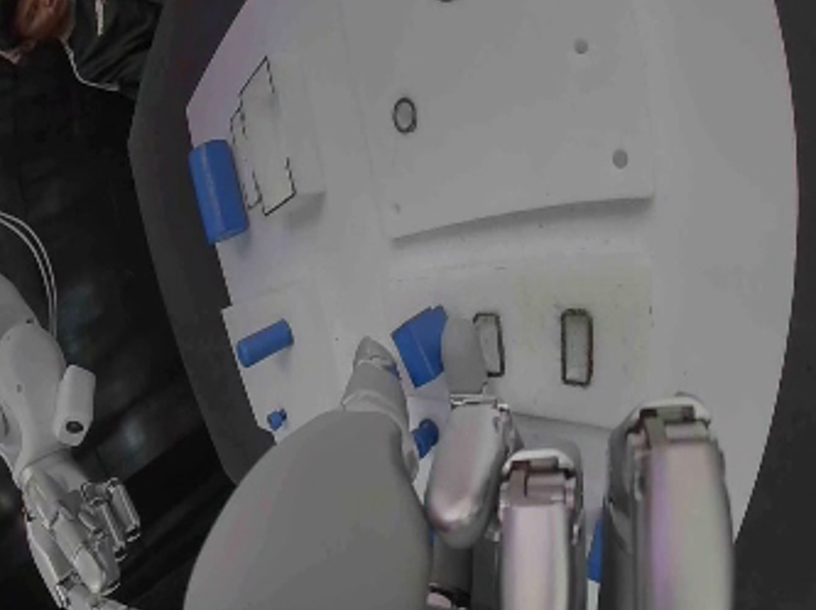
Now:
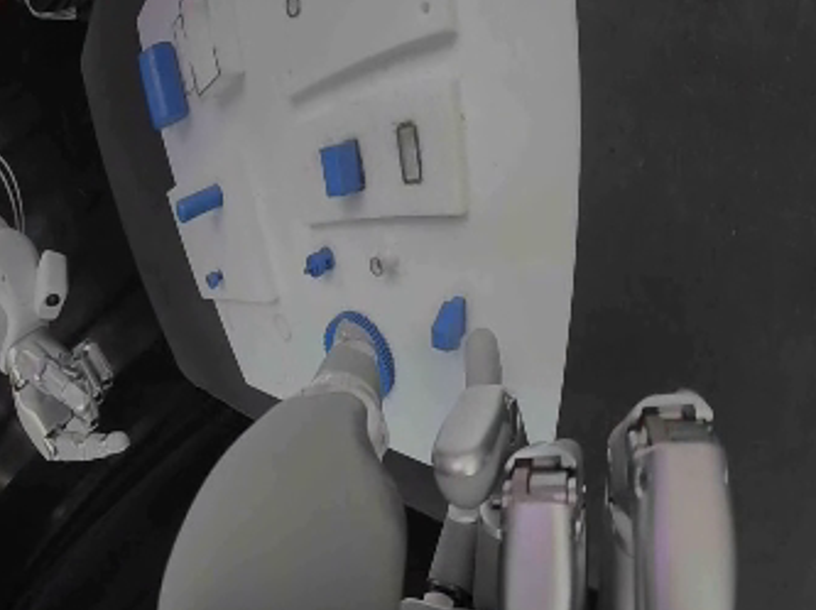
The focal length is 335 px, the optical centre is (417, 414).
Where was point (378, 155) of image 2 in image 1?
[528, 340]
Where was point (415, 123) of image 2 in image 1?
[590, 313]
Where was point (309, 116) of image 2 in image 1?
[421, 265]
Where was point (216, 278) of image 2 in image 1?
[279, 417]
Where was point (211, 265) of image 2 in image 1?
[274, 405]
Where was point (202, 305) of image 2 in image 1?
[259, 434]
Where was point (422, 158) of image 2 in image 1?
[595, 357]
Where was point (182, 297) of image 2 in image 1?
[239, 425]
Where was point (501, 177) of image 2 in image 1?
[687, 391]
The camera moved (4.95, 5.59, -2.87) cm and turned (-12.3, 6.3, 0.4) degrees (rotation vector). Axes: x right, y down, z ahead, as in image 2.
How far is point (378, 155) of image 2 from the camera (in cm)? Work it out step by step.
In image 1: (528, 340)
Lens distortion: too large to triangulate
Estimated depth: about 15.0 cm
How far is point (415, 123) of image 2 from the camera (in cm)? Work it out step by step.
In image 1: (590, 313)
Lens distortion: too large to triangulate
Estimated depth: about 13.2 cm
